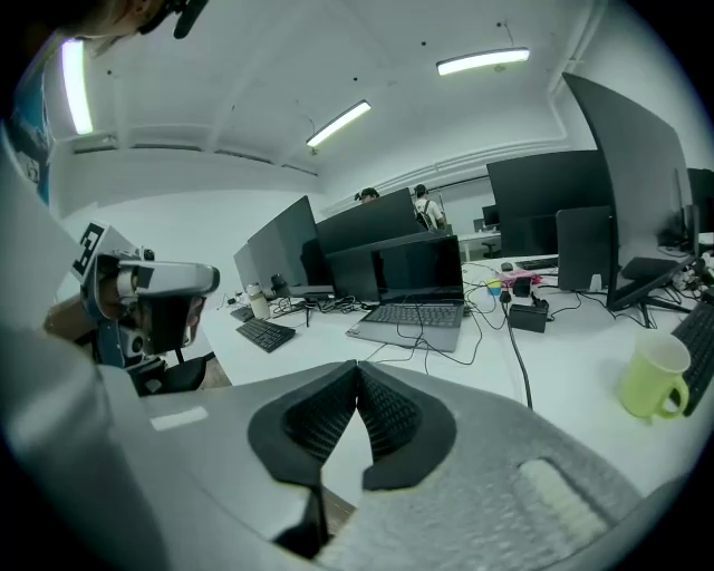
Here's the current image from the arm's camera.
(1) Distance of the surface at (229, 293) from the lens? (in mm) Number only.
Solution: 2107
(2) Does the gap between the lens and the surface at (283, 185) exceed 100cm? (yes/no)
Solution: Yes.
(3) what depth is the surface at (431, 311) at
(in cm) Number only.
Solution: 47.8
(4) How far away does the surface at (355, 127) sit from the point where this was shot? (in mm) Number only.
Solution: 2589
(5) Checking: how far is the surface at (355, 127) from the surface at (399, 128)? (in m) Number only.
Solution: 0.852
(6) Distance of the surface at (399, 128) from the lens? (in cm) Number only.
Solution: 244.4
